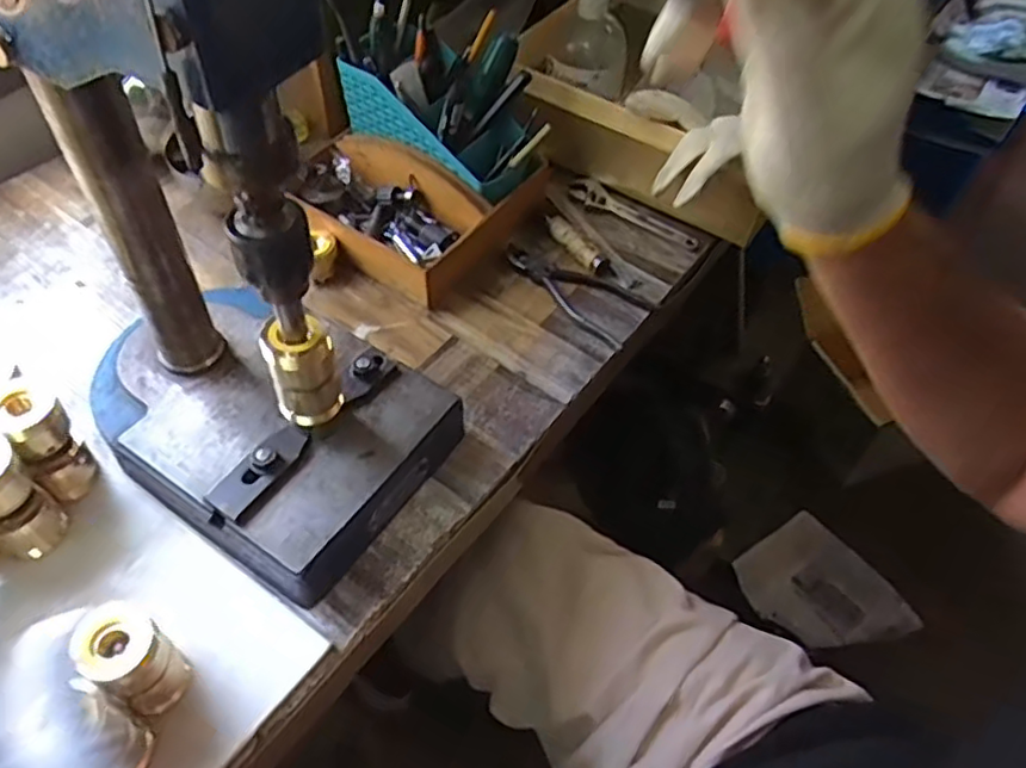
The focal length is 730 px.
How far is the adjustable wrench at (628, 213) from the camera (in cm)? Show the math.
Edges: (570, 183), (699, 247)
Physical size across the view ≈ 14.5 cm
Apparent size = sqrt((699 - 570)^2 + (247 - 183)^2) = 144 px
Distance = focal length * physical size / apparent size = 730 * 14.5 / 144 = 73.5 cm
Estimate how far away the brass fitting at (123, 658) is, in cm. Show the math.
Edges: (77, 622), (183, 695)
Physical size across the view ≈ 7.4 cm
Apparent size = sqrt((183 - 77)^2 + (695 - 622)^2) = 129 px
Distance = focal length * physical size / apparent size = 730 * 7.4 / 129 = 41.9 cm
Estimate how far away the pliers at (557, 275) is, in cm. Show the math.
Edges: (506, 252), (656, 308)
Physical size across the view ≈ 14.8 cm
Apparent size = sqrt((656 - 506)^2 + (308 - 252)^2) = 160 px
Distance = focal length * physical size / apparent size = 730 * 14.8 / 160 = 67.5 cm
